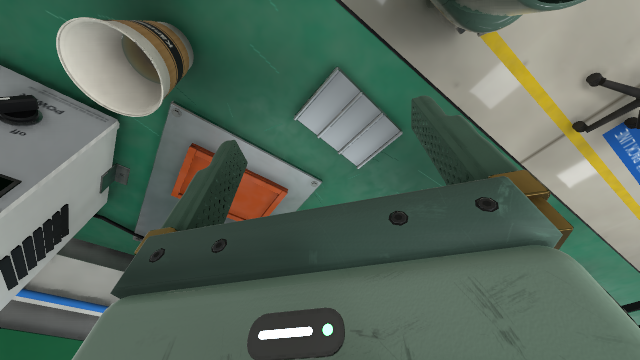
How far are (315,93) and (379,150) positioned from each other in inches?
5.72

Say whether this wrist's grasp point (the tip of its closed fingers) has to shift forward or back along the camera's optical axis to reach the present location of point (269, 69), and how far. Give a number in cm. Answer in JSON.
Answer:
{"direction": "forward", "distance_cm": 17.9}

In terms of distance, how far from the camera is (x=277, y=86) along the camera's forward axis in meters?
0.344

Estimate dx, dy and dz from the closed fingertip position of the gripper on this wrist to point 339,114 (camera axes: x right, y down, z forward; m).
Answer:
(0.029, -0.071, 0.208)

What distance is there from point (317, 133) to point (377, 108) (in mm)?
102

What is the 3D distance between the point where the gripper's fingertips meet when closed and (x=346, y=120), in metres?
0.233

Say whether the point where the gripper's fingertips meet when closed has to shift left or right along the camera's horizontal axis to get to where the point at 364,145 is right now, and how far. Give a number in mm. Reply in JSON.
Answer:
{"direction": "right", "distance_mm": 75}

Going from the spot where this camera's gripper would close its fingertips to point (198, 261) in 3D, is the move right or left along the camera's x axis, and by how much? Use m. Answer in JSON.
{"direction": "left", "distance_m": 0.035}

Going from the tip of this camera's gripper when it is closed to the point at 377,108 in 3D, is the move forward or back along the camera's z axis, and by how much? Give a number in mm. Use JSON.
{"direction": "forward", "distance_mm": 207}

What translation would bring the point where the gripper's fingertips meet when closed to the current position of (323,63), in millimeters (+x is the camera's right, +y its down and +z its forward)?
(4, -132, 174)

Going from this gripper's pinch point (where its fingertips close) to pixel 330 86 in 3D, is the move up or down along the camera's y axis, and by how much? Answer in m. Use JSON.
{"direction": "up", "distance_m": 0.105}

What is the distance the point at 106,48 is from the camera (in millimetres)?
257

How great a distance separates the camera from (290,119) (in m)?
0.378

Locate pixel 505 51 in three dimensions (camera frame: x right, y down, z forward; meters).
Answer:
(0.816, -0.565, 1.025)

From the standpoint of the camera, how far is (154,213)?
512mm

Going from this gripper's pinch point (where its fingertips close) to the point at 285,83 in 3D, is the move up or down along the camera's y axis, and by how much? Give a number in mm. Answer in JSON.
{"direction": "up", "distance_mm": 111}

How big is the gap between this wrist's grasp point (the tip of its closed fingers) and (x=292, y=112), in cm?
23.8

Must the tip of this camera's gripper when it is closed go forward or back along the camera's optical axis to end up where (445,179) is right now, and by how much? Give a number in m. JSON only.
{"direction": "back", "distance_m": 0.044}

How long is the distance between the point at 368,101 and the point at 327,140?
90 millimetres

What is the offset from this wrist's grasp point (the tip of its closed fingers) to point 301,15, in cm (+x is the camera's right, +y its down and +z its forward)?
(-2.4, -17.4, 13.9)
